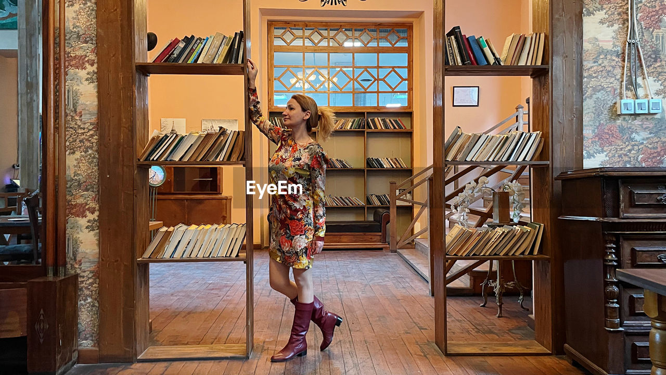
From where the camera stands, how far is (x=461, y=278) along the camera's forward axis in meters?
4.77

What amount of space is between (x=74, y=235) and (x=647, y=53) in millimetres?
3560

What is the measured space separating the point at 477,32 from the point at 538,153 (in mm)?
5522

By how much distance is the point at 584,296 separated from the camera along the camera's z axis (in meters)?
2.46

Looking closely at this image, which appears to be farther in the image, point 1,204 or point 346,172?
point 346,172

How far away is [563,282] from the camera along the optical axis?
9.11 ft

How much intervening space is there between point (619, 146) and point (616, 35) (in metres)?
0.67

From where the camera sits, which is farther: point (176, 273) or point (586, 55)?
point (176, 273)

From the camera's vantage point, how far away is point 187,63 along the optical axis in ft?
8.84

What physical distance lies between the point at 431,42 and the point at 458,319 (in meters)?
5.04

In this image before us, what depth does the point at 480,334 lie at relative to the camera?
3174mm

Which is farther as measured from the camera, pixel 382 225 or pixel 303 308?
pixel 382 225

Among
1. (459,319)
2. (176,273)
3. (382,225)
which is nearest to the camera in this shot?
(459,319)

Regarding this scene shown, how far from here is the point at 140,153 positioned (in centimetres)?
275

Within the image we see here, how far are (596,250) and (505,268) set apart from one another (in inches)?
77.1

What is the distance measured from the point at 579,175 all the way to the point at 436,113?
87cm

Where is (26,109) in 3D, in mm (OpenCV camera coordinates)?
(-1746, -446, 2684)

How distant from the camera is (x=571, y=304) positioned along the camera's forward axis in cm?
262

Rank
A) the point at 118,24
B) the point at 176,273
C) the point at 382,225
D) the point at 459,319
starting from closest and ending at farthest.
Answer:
the point at 118,24 < the point at 459,319 < the point at 176,273 < the point at 382,225

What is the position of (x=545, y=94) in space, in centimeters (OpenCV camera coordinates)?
(130, -57, 288)

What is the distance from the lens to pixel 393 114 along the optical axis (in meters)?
8.08

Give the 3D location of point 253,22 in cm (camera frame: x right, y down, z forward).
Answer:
(-124, -255, 729)

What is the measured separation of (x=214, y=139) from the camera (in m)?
2.79
